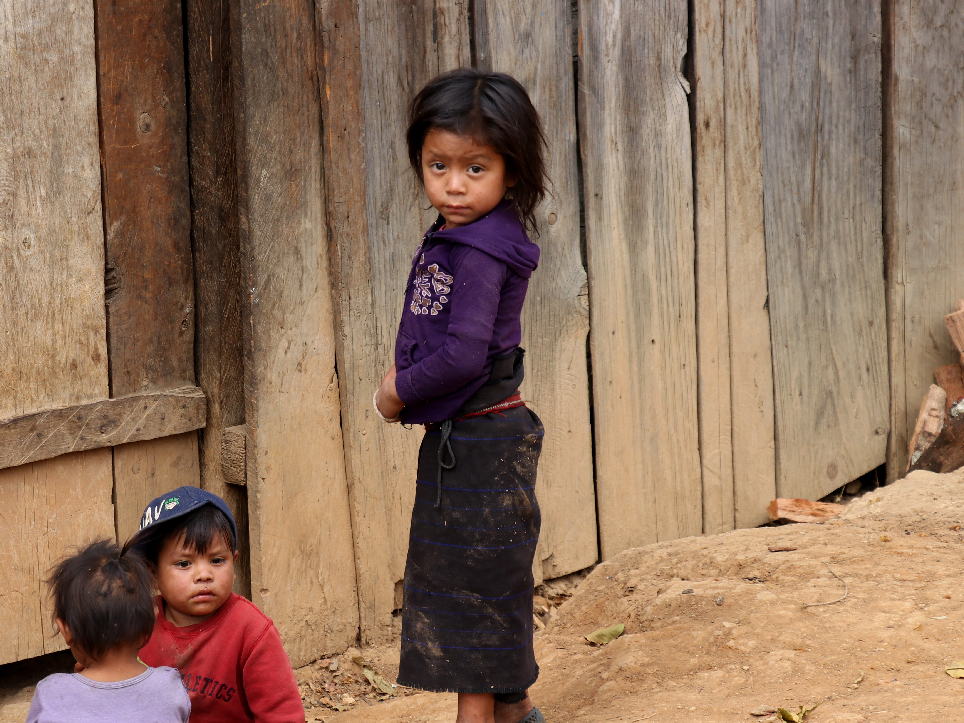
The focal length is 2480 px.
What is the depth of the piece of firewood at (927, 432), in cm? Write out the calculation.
Endpoints: (936, 384), (909, 469)
Physical size ≈ 38.2 cm
Size in pixels = √((936 - 909)² + (469 - 384)²) = 89 px
Distance from the camera = focal length · physical size / size in pixels = 2480 · 38.2 / 89 = 1064.4 cm
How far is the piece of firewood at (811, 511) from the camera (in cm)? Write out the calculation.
Endpoints: (767, 507), (844, 509)
Physical size ≈ 31.2 cm
Size in pixels = √((844 - 767)² + (509 - 507)²) = 77 px
Distance from the camera = focal length · physical size / size in pixels = 2480 · 31.2 / 77 = 1004.9 cm
